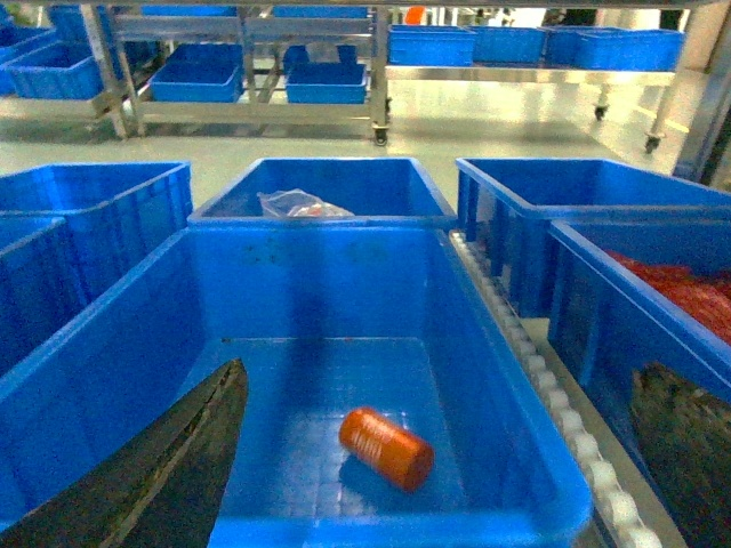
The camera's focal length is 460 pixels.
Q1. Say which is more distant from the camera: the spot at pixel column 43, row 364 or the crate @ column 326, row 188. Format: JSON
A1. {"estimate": "crate @ column 326, row 188"}

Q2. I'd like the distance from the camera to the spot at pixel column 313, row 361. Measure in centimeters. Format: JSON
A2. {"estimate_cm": 58.1}

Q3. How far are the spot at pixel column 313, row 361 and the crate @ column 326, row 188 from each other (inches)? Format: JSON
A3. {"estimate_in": 19.4}

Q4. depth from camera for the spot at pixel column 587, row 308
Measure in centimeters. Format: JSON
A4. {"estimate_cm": 50.0}

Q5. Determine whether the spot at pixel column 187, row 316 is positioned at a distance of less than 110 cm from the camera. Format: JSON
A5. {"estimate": true}

